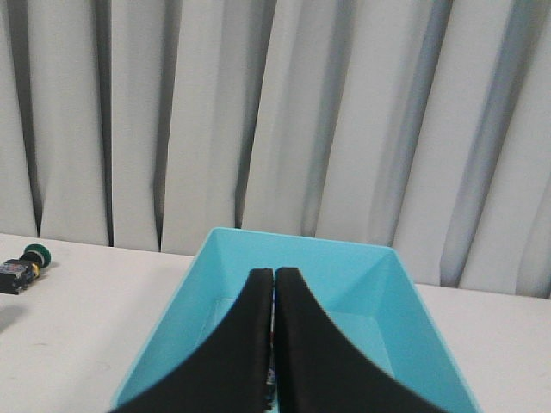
Give an estimate of the distance between the spot at pixel 46,282 and the box located at 379,292.
a) 44.5 cm b) 20.5 cm
a)

Give an estimate of the distance between the spot at pixel 20,380 and the spot at pixel 164,294.
a) 9.9 cm b) 20.0 cm c) 4.9 cm
b)

Give an estimate of the distance between the spot at pixel 444,181 and the spot at pixel 195,385.
a) 32.6 cm b) 60.9 cm
b)

Give an estimate of the distance between the spot at pixel 170,46 and the spot at pixel 229,302.
a) 68.9 cm b) 36.8 cm
b)

Are the camera and the spot at pixel 20,380 separated by more than 60 cm?
a) No b) Yes
a)

